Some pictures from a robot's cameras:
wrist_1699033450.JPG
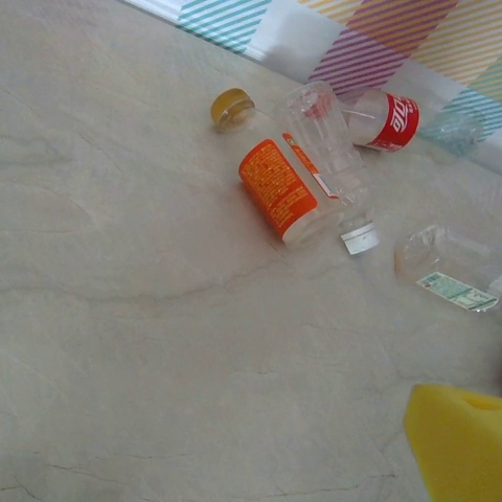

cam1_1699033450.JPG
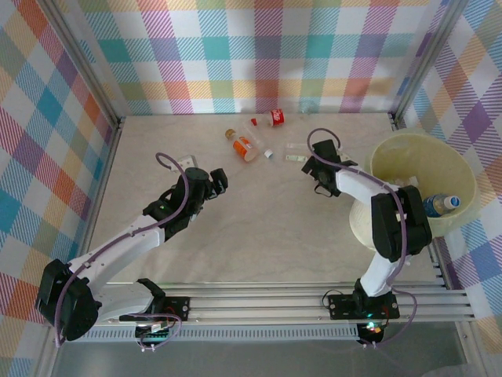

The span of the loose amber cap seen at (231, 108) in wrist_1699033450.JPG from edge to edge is 4.1 cm.
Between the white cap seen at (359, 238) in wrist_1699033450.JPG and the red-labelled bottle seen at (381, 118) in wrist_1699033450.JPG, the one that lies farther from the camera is the red-labelled bottle.
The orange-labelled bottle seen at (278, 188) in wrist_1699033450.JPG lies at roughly 33.8 cm from the camera.
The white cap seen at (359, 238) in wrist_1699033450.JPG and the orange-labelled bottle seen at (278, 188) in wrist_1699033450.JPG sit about 10.1 cm from each other.
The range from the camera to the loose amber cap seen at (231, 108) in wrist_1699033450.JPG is 38.1 cm.
